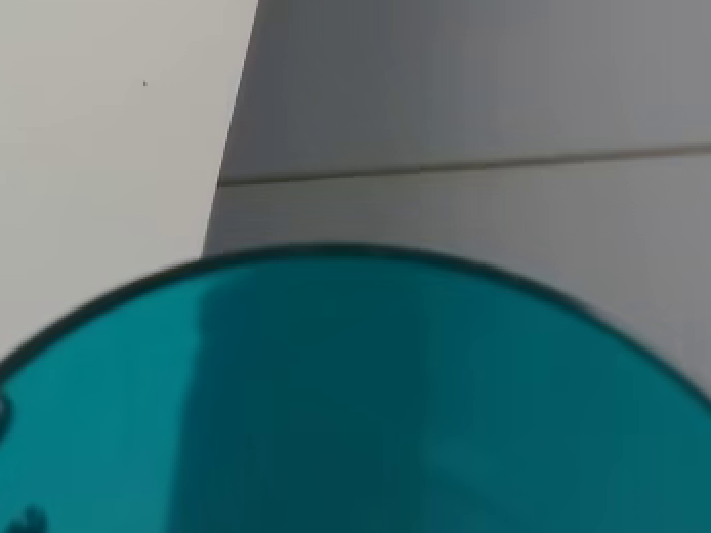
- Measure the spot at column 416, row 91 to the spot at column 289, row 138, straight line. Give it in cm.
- 6.1 cm
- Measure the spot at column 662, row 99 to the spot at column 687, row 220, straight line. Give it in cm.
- 4.9 cm
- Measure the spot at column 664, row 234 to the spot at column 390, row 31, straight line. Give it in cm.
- 15.5 cm
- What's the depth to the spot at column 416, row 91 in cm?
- 52.2 cm
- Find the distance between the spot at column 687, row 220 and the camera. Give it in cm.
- 45.2 cm
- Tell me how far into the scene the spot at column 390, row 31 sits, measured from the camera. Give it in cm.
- 53.7 cm
